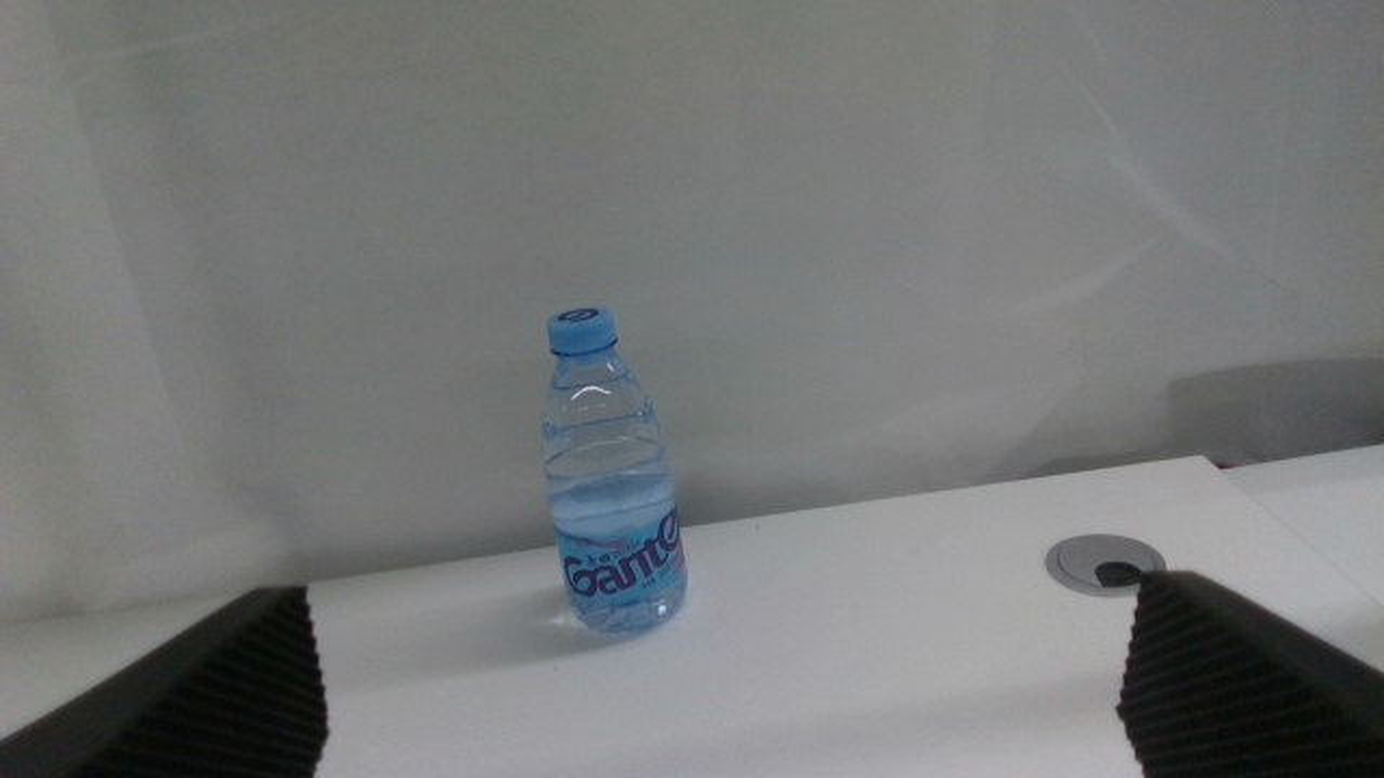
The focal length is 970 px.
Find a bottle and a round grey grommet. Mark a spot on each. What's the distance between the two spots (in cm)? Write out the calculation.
Bottle: at (613, 504), depth ~ 48.4 cm
Round grey grommet: at (1097, 562), depth ~ 50.7 cm
Offset in the image plane ~ 25.1 cm
Depth offset = 50.7 - 48.4 = 2.3 cm
Distance = sqrt(offset in the image plane**2 + depth offset**2) = sqrt(25.1**2 + 2.3**2) = 25.2 cm
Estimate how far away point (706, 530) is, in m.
0.61
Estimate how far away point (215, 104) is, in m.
0.53
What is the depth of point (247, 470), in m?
0.60
